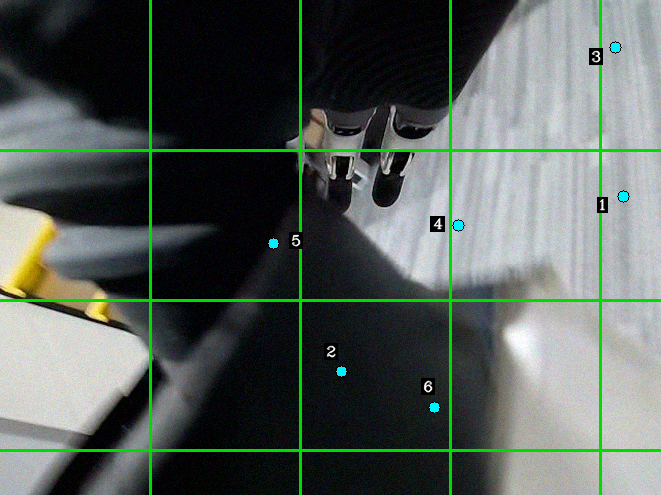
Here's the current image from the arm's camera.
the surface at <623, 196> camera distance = 60 cm
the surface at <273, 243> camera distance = 7 cm
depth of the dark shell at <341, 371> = 8 cm
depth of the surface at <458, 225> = 99 cm
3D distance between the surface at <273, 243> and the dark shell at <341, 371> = 4 cm
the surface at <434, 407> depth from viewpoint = 11 cm
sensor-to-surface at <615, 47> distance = 73 cm
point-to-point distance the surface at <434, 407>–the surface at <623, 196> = 77 cm
